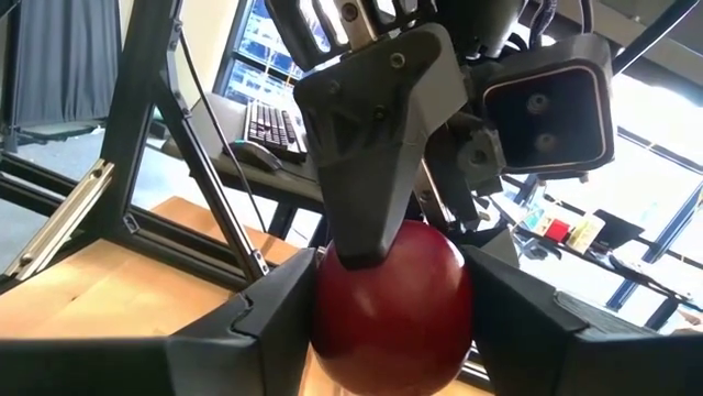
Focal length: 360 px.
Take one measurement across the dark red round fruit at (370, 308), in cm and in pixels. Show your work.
Actual span: about 3.9 cm
Endpoints: (314, 308), (471, 308)
Span in the image = 471 - 314 = 157 px
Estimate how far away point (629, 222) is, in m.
2.295
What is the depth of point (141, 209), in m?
0.512
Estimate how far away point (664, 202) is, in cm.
358.8
